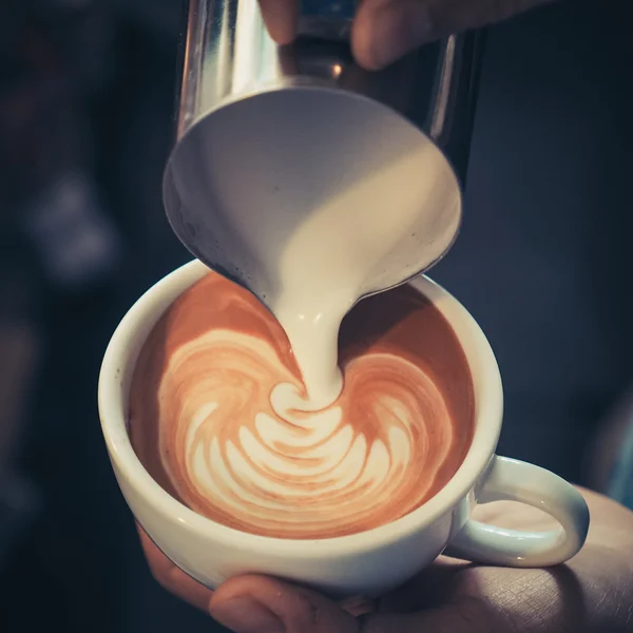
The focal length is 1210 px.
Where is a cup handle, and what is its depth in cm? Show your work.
Position in the image: (519, 540)
Edge pixels: (449, 543), (583, 499)
Apparent size = sqrt((583 - 449)^2 + (543 - 499)^2) = 141 px
True size ≈ 3.8 cm
Distance = focal length * true size / apparent size = 1210 * 3.8 / 141 = 32.6 cm
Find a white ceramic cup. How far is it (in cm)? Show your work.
Position in the image: (365, 549)
Edge pixels: (108, 447), (584, 523)
Apparent size = sqrt((584 - 108)^2 + (523 - 447)^2) = 482 px
True size ≈ 12.3 cm
Distance = focal length * true size / apparent size = 1210 * 12.3 / 482 = 30.9 cm
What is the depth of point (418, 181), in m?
0.33
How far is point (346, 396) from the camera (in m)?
0.35
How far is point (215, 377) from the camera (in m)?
0.35
